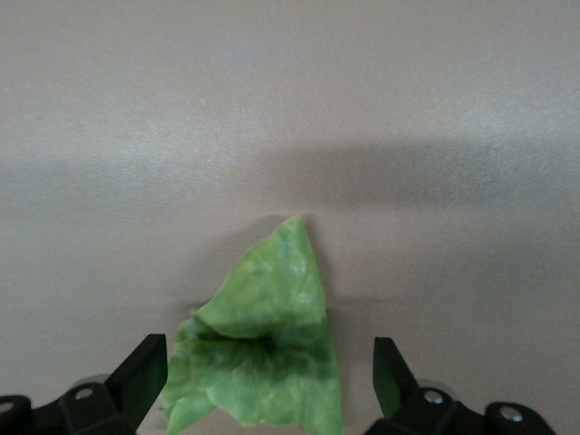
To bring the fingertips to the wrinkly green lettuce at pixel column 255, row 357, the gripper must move 0.008 m to the left, 0.004 m down and 0.004 m forward.
